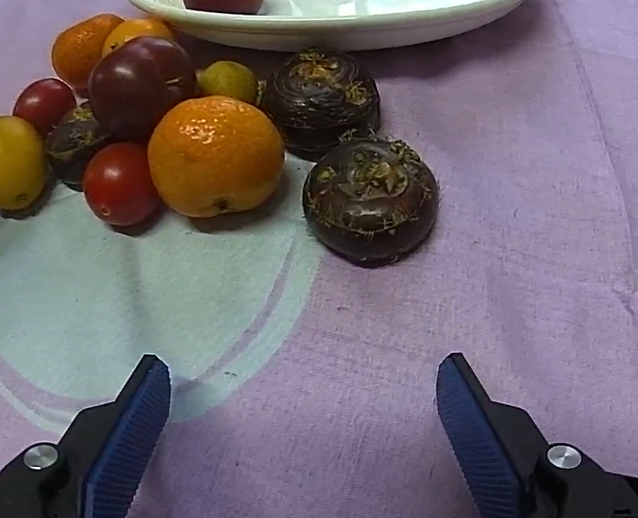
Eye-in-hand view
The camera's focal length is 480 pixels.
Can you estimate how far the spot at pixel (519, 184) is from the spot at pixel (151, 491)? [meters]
about 0.152 metres
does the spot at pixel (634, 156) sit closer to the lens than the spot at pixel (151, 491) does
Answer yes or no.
no
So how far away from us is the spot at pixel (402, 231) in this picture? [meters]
about 0.135 metres
